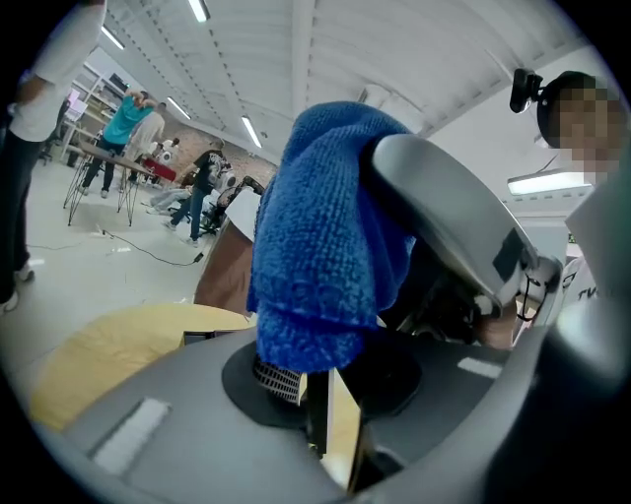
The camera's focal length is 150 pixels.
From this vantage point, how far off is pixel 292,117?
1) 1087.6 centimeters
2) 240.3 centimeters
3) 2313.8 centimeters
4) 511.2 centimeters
2

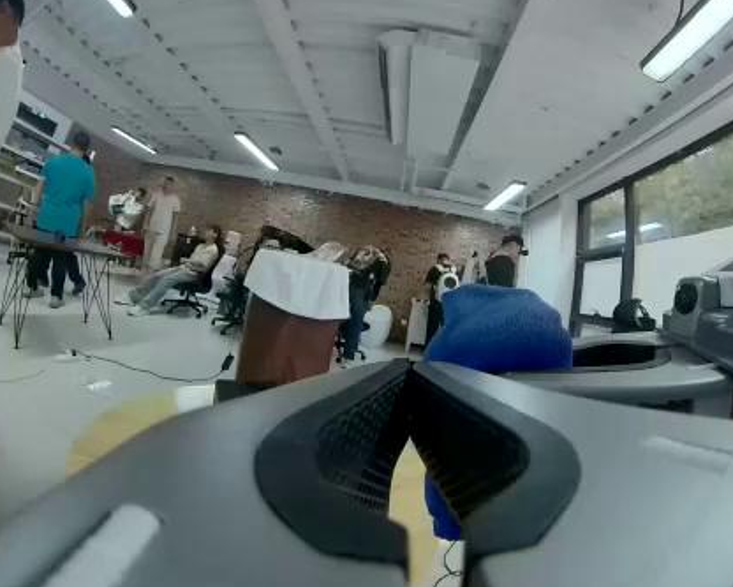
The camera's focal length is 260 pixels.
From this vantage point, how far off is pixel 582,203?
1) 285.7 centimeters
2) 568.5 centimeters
1

